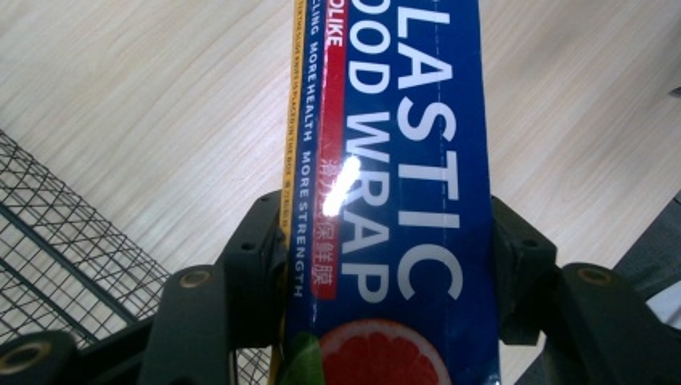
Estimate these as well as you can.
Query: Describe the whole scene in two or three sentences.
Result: A black gripper holds a mostly blue box of plastic food wrap, printed with white lettering and a picture of a cut citrus fruit, above a light wood-grain surface. Part of a black wire mesh basket or rack shows at the lower left. Something dark grey is partly visible past the edge of the surface on the right.
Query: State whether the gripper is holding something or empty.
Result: Holding something
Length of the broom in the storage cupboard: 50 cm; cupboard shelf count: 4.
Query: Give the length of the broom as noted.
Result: The broom is noted as 50 cm long.
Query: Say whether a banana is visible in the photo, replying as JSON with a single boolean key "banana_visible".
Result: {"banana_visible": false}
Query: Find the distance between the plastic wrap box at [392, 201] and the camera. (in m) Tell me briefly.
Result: About 0.084 m from the camera.
